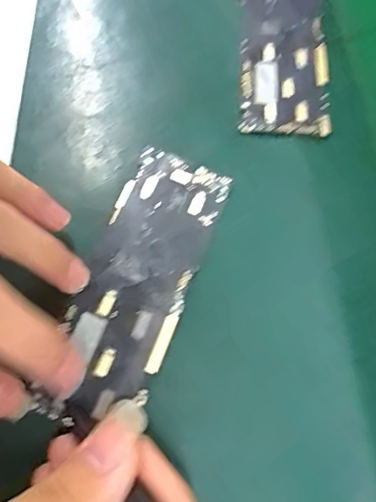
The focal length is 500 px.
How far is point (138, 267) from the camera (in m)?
0.215
